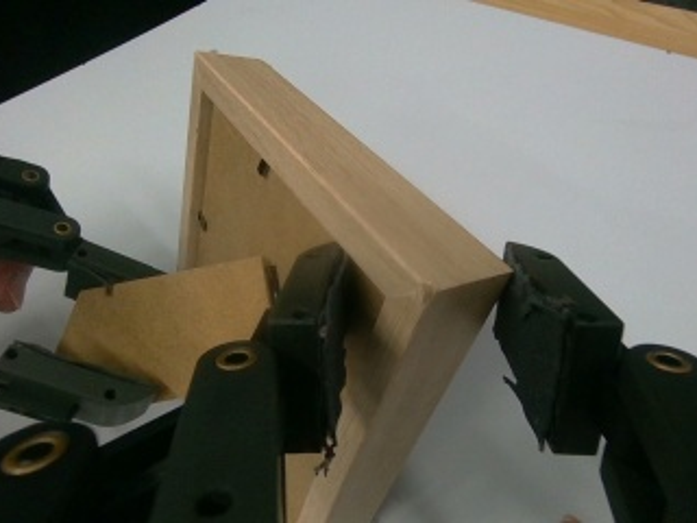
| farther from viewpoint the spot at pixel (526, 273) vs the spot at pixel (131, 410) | the spot at pixel (131, 410) |
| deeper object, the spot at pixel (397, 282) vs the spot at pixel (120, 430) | the spot at pixel (120, 430) |
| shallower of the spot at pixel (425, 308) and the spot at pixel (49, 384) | the spot at pixel (425, 308) |
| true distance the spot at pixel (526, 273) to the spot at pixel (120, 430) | 18.3 cm |
